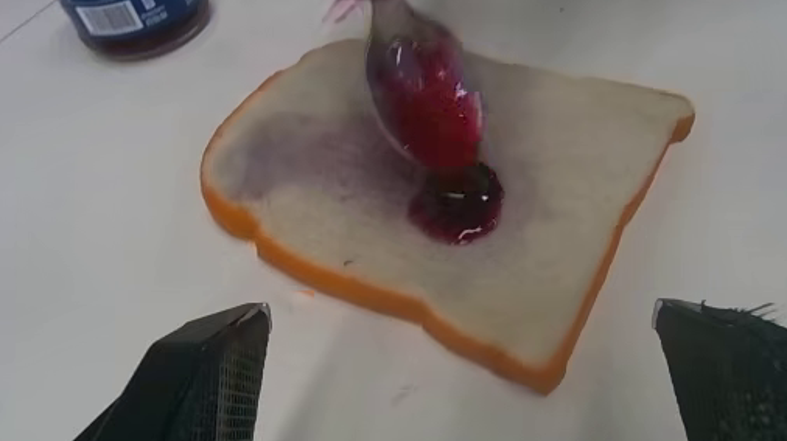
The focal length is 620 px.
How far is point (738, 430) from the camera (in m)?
0.079
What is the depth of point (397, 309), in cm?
16.3
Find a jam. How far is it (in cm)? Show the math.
Pixel: (456, 204)
Endpoints: (410, 218), (502, 196)
Span in pixels = √((502 − 410)² + (218 − 196)²) = 95 px
Actual span ≈ 2.7 cm
Distance from the camera = focal length × actual span ÷ span in pixels = 620 × 2.7 ÷ 95 = 17.6 cm
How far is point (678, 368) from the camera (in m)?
0.099
